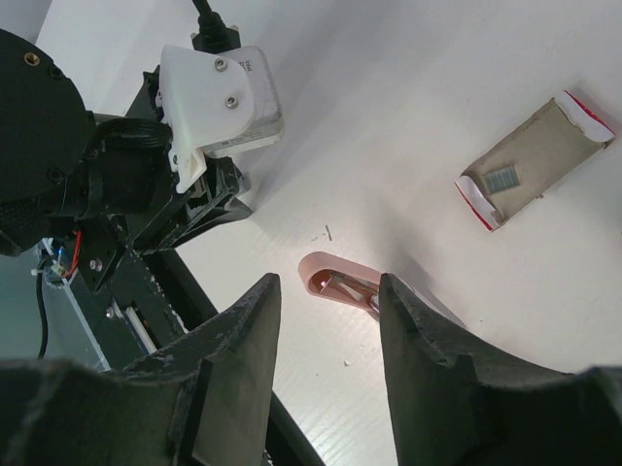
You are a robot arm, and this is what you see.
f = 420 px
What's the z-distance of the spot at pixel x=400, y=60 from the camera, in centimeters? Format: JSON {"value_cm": 28.0}
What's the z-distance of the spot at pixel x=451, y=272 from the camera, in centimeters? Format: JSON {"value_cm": 25.8}
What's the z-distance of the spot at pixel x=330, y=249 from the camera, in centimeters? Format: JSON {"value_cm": 30.9}
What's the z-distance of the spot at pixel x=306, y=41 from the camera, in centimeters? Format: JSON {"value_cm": 32.4}
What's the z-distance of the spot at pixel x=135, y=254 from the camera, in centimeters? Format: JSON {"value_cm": 43.6}
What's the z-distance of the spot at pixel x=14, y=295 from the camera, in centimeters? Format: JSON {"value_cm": 58.1}
